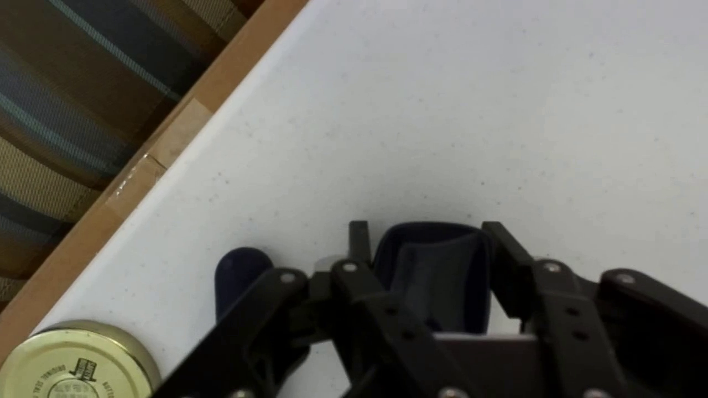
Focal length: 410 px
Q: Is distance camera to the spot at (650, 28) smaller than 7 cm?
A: no
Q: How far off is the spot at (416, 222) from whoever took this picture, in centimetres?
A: Its depth is about 16.4 cm.
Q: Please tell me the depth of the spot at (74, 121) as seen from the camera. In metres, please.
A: Its depth is about 0.221 m.
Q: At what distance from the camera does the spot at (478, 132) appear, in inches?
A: The spot at (478, 132) sits about 6.9 in away.
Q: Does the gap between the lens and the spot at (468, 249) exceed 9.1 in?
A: no
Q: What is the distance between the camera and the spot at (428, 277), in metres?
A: 0.154 m from the camera.
